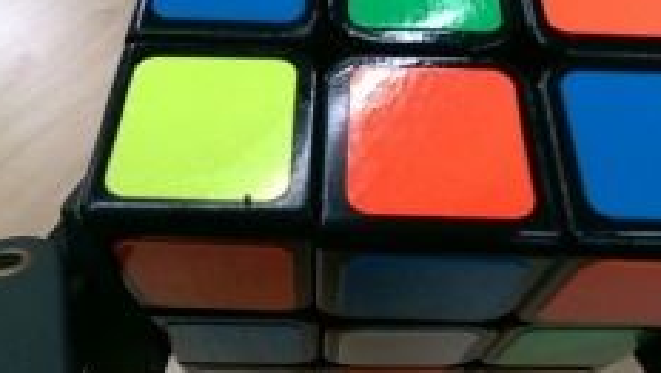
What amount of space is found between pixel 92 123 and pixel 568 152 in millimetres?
212

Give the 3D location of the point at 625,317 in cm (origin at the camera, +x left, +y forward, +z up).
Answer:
(-3.4, 7.3, -1.5)

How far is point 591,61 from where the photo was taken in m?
0.066

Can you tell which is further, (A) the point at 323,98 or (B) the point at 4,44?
(B) the point at 4,44

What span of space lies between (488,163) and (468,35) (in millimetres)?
16

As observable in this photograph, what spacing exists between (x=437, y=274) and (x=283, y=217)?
0.016m

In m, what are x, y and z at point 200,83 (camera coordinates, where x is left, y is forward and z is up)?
(0.013, 0.063, 0.011)

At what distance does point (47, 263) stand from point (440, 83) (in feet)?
0.162

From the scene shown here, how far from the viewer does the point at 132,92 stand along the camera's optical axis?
0.208 ft

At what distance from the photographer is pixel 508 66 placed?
0.214 feet

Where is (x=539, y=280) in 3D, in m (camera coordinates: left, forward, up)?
(-0.021, 0.062, -0.009)

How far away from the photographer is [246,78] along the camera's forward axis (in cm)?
6.4

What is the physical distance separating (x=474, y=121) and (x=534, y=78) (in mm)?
11

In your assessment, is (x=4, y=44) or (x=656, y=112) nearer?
(x=656, y=112)

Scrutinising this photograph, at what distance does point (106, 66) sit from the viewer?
0.837ft

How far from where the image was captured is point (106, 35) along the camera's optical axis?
0.266 meters

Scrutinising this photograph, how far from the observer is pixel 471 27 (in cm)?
6.7

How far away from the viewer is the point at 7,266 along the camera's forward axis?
0.244 ft

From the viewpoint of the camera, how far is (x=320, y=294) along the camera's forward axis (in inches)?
2.67

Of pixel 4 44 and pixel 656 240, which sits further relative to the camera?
pixel 4 44

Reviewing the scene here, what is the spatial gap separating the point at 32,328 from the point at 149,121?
0.024 m
